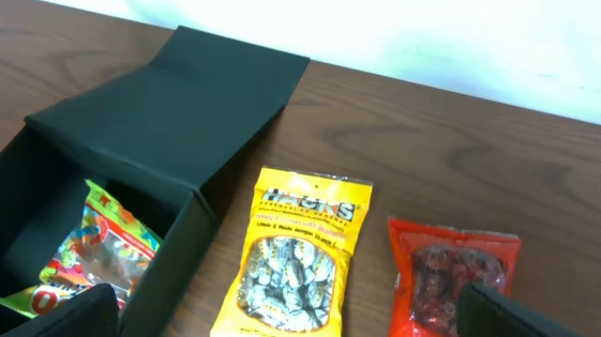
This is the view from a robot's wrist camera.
Prompt: How much left-right adjustment before the fingers are lined up with the red snack packet at (446, 256)? Roughly is fine. Write numbers in words.
Response: fourteen centimetres right

Prompt: Is the gripper going to be short of the red snack packet at (446, 256) even after moving 20 centimetres in the direction it points?
Response: no

Prompt: Is the crinkly yellow packet at (281, 309) beyond where the jaws end up after a 6.5 centimetres advance along their pointing direction?
Response: yes

